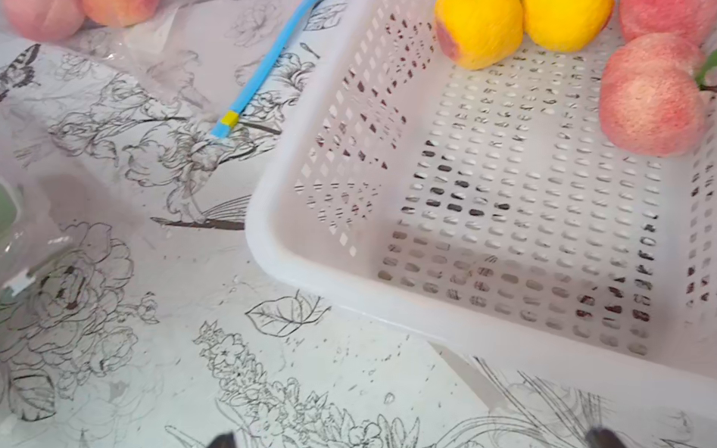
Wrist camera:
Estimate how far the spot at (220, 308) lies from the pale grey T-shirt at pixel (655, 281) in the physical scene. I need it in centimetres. Pale grey T-shirt not visible.
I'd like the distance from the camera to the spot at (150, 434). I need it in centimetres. 34.3 centimeters.
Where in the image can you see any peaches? (653, 98)
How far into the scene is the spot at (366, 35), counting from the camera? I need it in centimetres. 32.8 centimeters.
